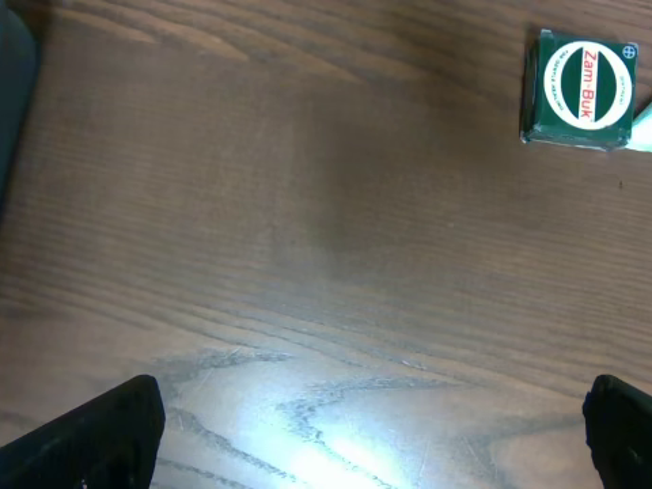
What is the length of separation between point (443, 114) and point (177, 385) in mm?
241

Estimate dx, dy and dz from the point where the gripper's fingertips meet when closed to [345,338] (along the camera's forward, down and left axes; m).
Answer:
(0.183, 0.026, -0.004)

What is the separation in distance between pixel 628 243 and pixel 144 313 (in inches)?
12.34

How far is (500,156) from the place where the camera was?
278 millimetres

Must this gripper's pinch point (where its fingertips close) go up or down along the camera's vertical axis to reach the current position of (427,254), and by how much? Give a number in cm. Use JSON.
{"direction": "up", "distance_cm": 2.7}

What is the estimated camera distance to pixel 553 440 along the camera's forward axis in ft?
0.869

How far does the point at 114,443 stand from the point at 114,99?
265 mm

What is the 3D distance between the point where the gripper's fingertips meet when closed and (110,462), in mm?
50

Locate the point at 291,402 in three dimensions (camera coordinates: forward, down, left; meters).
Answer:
(0.278, 0.099, 0.021)

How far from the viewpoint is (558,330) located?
269 mm

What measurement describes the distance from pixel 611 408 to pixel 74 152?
12.54 inches

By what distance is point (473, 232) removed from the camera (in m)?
0.276

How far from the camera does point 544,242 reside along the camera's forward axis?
0.273 meters

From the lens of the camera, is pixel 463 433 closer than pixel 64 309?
Yes

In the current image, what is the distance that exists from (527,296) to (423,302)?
6.8 cm

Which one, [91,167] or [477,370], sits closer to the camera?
[477,370]

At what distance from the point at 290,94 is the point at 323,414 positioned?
205 mm

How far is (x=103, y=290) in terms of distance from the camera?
290mm

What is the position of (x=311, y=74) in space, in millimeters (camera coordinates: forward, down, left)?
(290, -111, 9)

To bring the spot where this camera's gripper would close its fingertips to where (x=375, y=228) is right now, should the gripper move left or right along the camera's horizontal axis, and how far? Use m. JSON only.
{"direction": "right", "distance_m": 0.024}

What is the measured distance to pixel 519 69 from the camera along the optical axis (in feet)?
0.919

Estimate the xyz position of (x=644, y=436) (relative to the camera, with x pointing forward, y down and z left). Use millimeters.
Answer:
(67, 32, -52)

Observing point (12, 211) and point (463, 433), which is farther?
point (12, 211)

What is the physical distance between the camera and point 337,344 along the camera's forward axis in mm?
278

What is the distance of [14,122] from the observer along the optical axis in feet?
0.937
